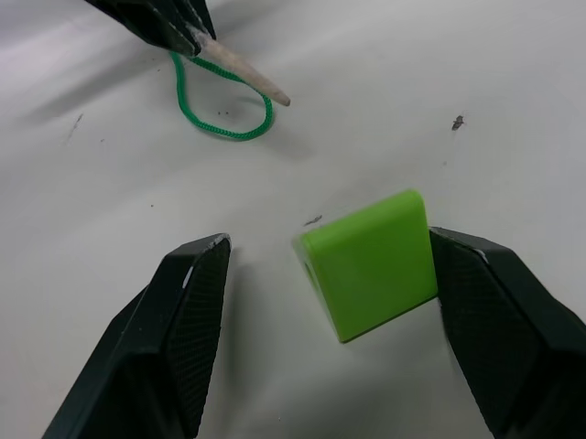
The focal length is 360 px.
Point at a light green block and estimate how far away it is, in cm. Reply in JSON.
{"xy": [367, 261], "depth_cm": 8.3}
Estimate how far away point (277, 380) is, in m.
0.09
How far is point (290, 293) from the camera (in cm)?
10.0
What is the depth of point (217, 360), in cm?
9.1
